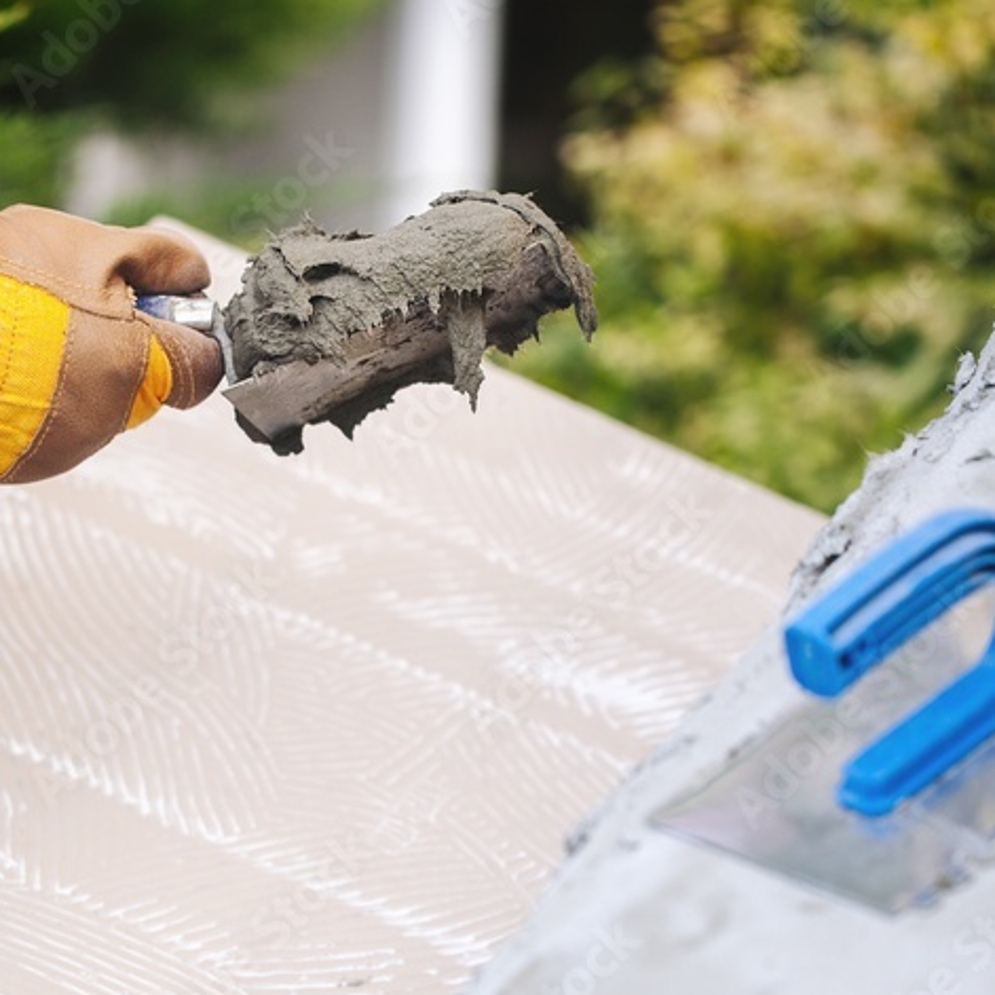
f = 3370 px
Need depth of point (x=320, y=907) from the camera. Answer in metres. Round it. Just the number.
1.57
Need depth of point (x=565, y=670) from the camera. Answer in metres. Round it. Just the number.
1.75
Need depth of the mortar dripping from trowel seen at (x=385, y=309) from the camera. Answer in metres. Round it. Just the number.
1.48
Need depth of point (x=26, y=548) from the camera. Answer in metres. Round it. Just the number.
1.78
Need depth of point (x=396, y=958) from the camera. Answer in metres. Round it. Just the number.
1.54
